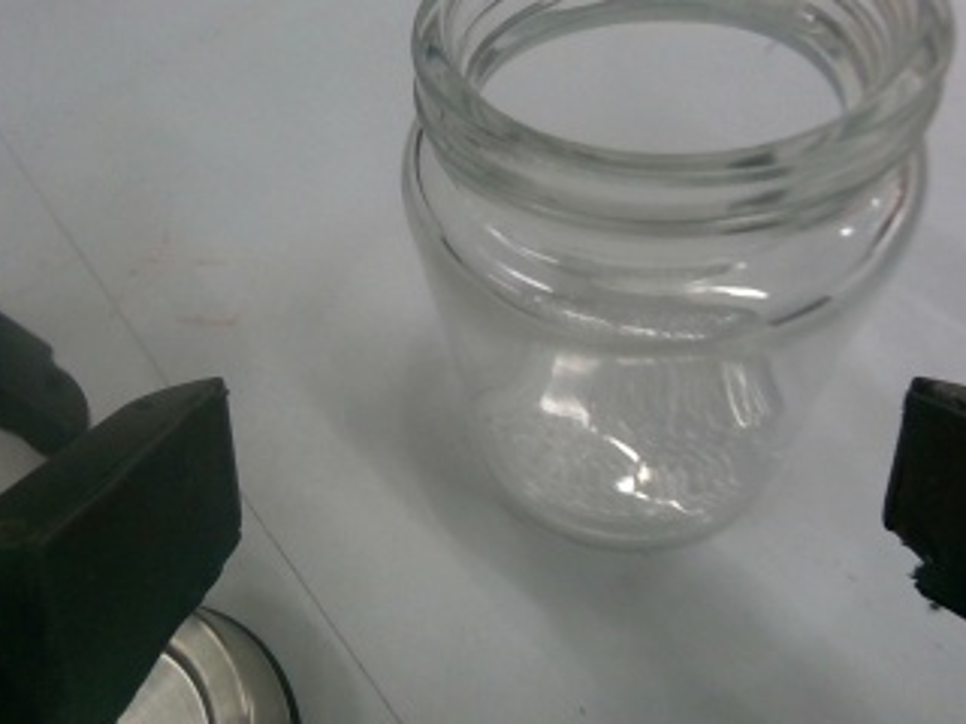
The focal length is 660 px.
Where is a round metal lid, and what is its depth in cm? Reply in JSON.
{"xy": [215, 686], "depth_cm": 12.2}
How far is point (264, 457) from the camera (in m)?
0.165
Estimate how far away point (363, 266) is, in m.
0.197
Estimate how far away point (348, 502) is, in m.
0.156
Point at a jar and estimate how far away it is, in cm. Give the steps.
Location: (653, 279)
Opposite edges: (427, 274), (889, 274)
Apparent size = 889 − 427 = 462 px
Actual size ≈ 12.6 cm
Distance from the camera = focal length × actual size / apparent size = 660 × 12.6 / 462 = 18.0 cm
